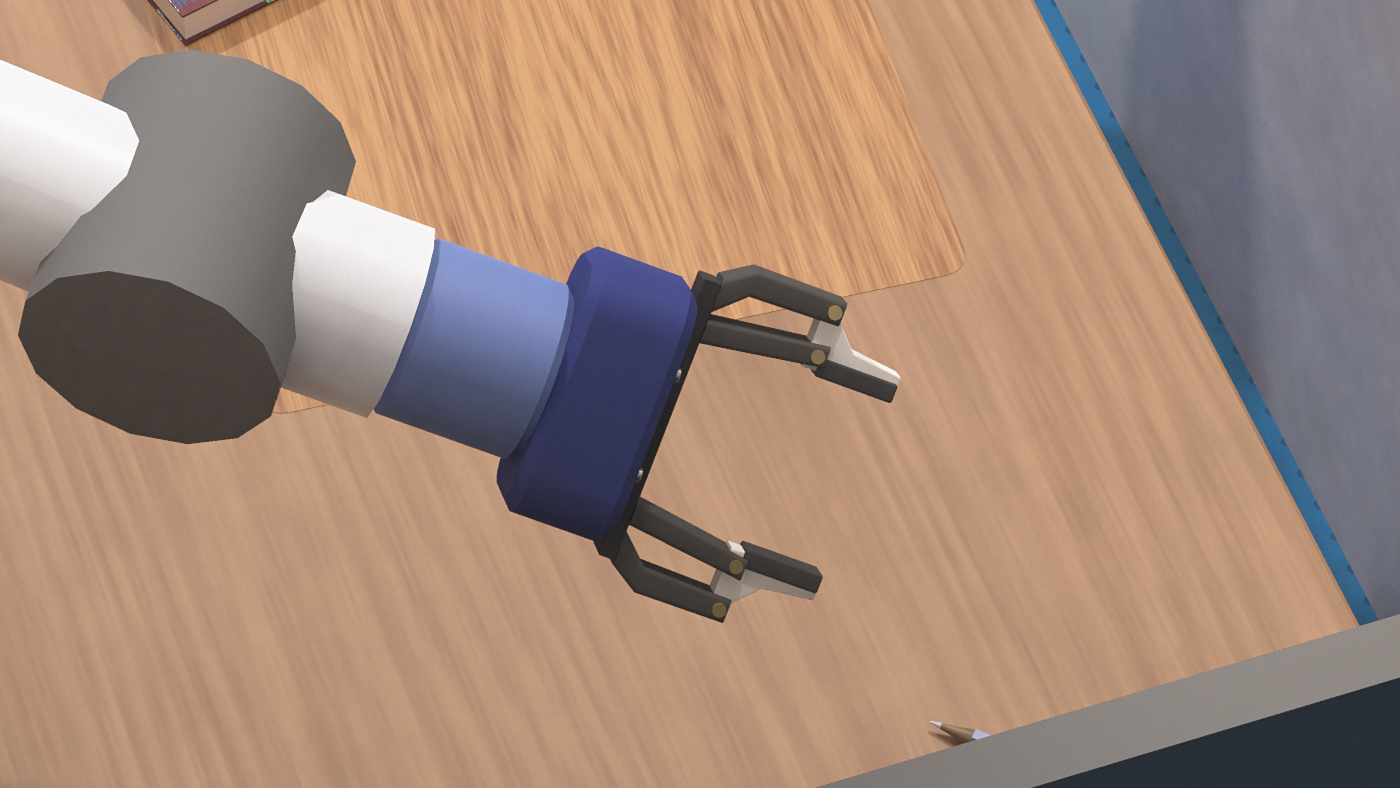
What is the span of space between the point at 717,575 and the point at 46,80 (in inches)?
10.44

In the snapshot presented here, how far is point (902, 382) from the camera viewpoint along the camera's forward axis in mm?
2047

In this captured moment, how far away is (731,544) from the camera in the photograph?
182.3cm

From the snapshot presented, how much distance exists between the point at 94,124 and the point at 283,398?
0.295 meters

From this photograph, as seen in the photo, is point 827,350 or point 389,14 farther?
point 389,14

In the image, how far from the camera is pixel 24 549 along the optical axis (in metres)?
1.998

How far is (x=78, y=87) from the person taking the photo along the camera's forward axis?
2.127 m

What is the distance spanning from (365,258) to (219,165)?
0.054 metres

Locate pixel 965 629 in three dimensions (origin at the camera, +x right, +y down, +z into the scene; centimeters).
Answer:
(9.2, 8.2, 198.2)

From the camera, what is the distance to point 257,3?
215.0 cm

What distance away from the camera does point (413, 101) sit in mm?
2124

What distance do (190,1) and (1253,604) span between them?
1.520 feet

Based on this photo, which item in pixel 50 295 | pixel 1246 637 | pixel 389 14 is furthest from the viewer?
pixel 389 14

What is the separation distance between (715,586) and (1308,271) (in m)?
1.004

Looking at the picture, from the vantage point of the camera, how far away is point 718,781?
6.373 feet

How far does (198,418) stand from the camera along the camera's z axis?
1.777 metres

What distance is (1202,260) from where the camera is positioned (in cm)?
293.1

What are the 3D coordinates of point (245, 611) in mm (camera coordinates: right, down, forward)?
(-158, 76, 1983)

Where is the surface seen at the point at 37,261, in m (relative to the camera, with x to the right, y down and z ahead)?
(-0.204, -0.041, 1.758)

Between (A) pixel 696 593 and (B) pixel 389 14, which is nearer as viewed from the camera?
(A) pixel 696 593

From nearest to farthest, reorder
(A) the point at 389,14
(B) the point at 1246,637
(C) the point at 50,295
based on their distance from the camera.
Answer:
(C) the point at 50,295
(B) the point at 1246,637
(A) the point at 389,14

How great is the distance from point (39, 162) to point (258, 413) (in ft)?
0.337
